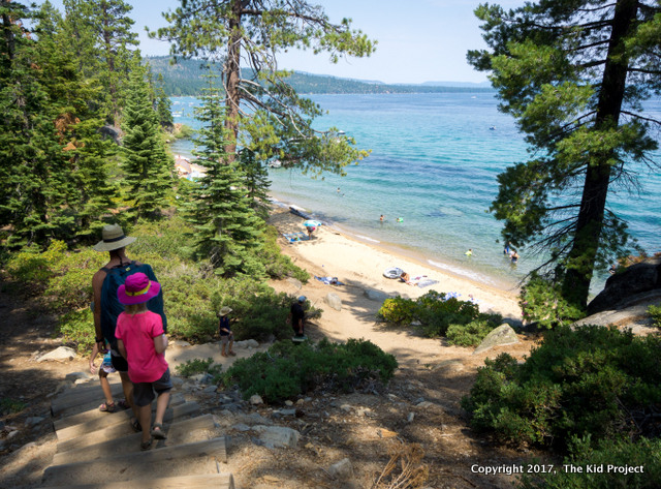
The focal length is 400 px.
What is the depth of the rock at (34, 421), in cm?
488.7
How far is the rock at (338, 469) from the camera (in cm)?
375.4
